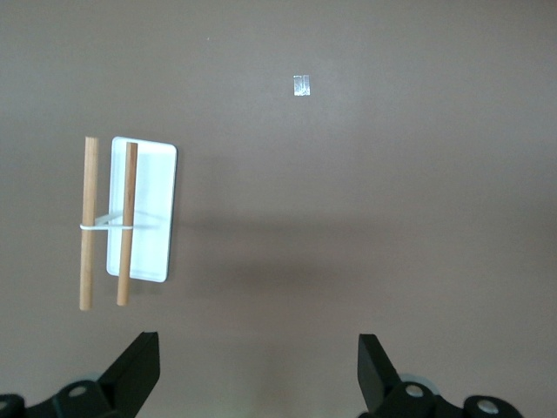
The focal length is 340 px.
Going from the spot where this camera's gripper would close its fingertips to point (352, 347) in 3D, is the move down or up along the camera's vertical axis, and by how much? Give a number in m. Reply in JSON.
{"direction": "down", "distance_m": 0.183}

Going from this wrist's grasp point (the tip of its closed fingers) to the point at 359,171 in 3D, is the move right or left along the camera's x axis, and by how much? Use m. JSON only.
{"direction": "right", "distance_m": 0.138}

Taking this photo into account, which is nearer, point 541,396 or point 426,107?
point 426,107

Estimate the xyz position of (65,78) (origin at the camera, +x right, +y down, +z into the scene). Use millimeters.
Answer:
(-350, -217, 543)

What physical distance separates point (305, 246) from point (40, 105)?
19.67 inches

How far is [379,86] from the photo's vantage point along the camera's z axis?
53.0 centimetres

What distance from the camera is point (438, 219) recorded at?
1.858 feet

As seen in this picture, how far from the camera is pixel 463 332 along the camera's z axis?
1.975 feet

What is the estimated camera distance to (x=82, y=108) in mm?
550

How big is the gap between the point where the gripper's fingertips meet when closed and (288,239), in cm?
41.6

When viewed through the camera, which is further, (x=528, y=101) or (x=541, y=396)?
(x=541, y=396)

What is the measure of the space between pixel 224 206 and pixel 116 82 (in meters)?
0.265

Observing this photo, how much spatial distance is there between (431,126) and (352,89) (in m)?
0.140

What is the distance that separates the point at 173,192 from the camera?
569 millimetres

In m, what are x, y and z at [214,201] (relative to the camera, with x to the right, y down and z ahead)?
(-0.113, -0.019, 0.572)

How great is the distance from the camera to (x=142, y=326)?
61.9cm

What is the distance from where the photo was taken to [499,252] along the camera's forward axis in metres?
0.573

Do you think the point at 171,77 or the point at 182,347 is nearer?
the point at 171,77

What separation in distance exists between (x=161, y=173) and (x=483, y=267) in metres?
0.573

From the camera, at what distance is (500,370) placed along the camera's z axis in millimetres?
614

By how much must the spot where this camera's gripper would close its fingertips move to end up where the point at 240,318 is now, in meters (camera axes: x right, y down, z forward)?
(-0.063, 0.129, 0.445)

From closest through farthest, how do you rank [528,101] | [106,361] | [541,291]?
[528,101], [541,291], [106,361]

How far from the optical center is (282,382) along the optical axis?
2.071 ft

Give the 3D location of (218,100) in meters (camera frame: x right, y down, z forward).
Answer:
(-0.102, -0.180, 0.542)

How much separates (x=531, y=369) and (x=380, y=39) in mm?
638

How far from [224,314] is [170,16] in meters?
0.502

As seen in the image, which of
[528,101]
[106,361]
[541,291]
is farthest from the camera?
[106,361]
